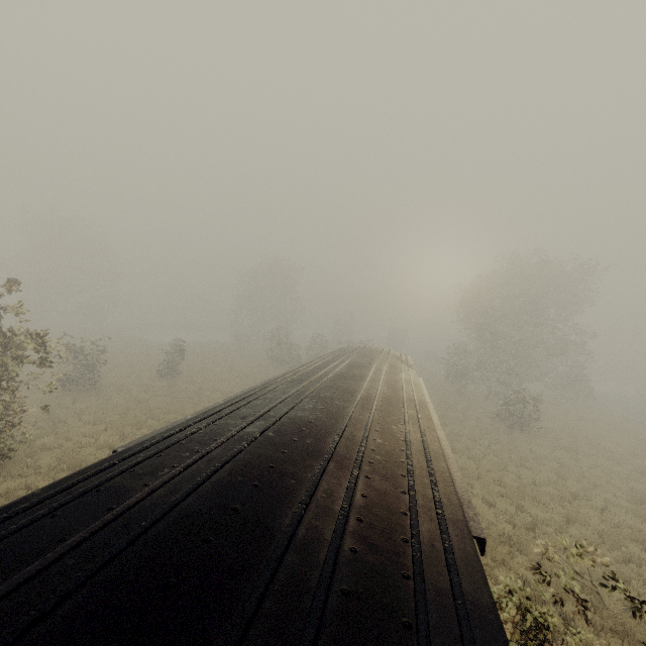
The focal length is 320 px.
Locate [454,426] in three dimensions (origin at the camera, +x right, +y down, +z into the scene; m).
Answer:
(9.09, 7.14, 22.30)

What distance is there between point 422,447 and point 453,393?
30038 millimetres

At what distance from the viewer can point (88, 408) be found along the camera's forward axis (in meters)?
18.7

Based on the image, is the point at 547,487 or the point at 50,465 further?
the point at 547,487

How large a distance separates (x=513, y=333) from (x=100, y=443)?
2894 cm

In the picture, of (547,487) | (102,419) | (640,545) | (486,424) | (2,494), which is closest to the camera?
(2,494)

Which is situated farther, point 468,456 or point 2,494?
point 468,456

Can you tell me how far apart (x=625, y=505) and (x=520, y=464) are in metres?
4.12

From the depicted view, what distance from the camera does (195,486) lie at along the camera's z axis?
97.3 inches

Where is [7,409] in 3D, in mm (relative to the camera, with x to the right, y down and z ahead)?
(-10574, 2893, 10828)

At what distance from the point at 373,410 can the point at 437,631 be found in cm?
344

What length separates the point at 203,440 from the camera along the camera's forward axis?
353 centimetres

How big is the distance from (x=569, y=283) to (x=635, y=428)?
13.5 m

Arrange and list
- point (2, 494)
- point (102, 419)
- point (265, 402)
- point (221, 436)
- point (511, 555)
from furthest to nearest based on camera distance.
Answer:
point (102, 419) > point (2, 494) > point (511, 555) > point (265, 402) > point (221, 436)

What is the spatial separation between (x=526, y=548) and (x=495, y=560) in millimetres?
1372

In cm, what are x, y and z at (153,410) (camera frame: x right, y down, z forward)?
(-987, 510, 1886)

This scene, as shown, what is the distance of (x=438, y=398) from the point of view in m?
29.7

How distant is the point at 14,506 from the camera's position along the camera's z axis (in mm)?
2396

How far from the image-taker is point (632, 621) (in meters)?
7.61

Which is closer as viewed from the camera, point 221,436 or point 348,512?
point 348,512

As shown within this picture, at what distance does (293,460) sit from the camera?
10.1 ft

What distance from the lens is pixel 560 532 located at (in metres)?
11.9

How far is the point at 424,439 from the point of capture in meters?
4.47
